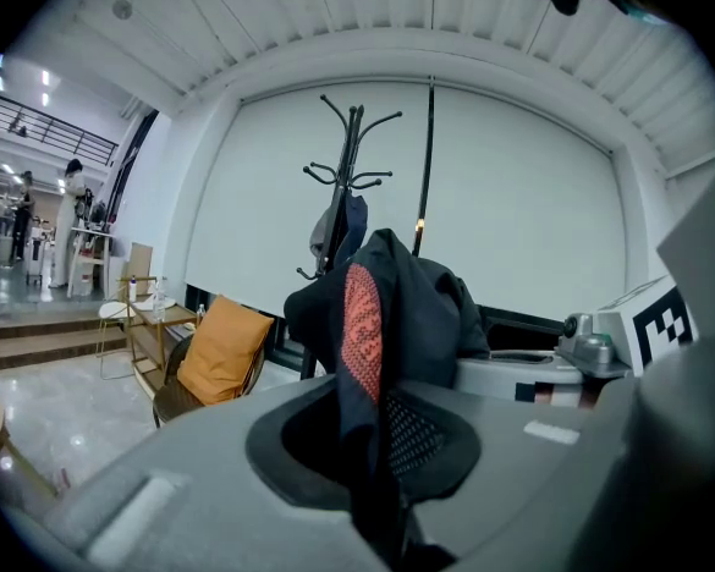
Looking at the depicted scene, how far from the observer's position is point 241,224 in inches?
44.46

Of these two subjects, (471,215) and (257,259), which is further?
(257,259)

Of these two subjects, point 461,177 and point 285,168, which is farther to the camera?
point 285,168

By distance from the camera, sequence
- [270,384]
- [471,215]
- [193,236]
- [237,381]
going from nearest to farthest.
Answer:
1. [237,381]
2. [471,215]
3. [270,384]
4. [193,236]

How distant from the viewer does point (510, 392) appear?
0.083 m

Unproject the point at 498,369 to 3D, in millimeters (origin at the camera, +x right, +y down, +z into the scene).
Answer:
(87, 52, 92)

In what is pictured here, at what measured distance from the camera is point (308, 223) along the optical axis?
1021mm

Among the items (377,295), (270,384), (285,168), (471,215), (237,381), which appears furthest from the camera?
(285,168)

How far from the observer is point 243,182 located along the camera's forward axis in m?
1.139

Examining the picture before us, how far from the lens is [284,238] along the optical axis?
105.1cm

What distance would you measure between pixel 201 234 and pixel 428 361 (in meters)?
1.804

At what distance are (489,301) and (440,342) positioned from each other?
3.099 ft

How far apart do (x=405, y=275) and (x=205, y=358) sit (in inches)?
40.05

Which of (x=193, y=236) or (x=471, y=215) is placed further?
(x=193, y=236)

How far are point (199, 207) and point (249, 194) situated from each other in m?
0.616

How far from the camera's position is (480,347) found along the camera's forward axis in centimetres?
13.7

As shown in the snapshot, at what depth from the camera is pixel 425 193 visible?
89.2cm

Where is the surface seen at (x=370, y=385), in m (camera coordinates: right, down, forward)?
(0.007, 0.049, 0.083)

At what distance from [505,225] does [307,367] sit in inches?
45.71

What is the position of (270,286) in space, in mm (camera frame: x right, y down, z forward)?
(-529, 4, 1063)

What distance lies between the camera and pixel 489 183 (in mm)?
822

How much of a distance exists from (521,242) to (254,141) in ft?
6.493

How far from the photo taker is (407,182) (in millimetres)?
910
